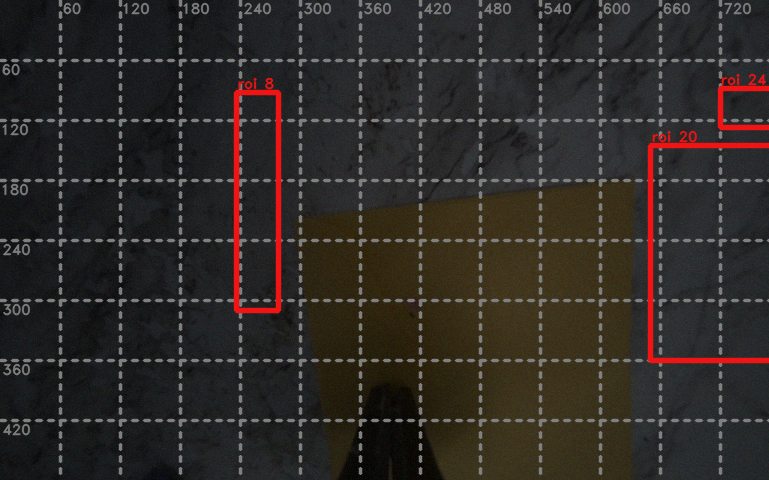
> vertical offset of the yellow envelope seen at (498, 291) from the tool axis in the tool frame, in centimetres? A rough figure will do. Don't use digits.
Four centimetres up
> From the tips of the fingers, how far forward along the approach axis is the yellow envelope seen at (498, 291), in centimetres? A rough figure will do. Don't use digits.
One centimetre
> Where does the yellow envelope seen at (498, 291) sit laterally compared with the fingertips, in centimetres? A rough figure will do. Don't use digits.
Four centimetres right
